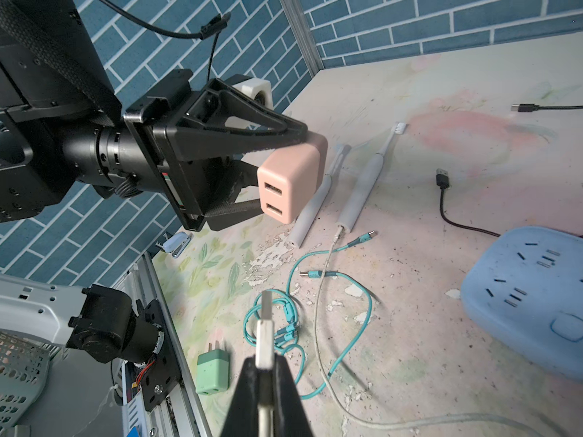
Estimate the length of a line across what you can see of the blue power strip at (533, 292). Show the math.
True size ≈ 10.9 cm
Endpoints: (533, 226), (533, 361)
Size in the image = 361 - 226 = 135 px
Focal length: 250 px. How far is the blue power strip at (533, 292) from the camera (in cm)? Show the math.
Distance = focal length · true size / size in the image = 250 · 10.9 / 135 = 20.2 cm
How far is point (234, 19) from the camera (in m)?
0.593
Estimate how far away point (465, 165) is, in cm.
32.3
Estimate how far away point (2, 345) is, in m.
0.562
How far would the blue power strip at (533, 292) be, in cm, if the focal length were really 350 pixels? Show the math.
Distance = focal length · true size / size in the image = 350 · 10.9 / 135 = 28.3 cm
